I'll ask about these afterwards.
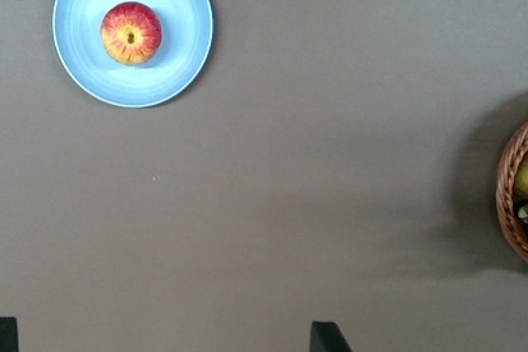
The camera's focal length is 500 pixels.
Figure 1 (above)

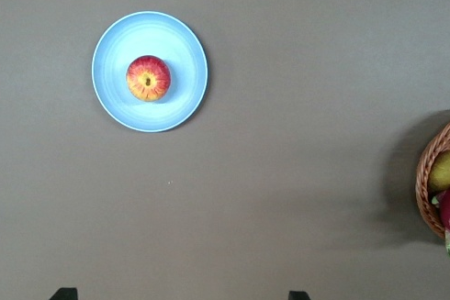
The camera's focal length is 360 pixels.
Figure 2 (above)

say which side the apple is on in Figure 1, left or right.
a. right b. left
b. left
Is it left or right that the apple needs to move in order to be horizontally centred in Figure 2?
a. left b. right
b. right
